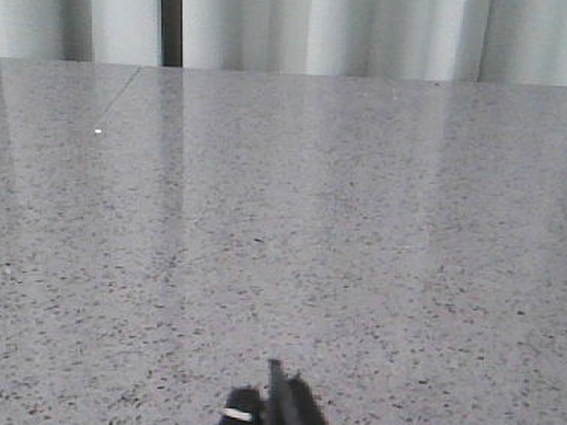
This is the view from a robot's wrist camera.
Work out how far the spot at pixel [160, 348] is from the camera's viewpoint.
27.5 cm, roughly.

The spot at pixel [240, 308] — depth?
30.5 cm, roughly.

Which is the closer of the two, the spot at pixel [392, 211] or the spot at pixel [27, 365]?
The spot at pixel [27, 365] is closer to the camera.

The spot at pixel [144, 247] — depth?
About 34.8 cm from the camera.

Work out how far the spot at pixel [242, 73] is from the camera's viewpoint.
Approximately 66.6 cm.

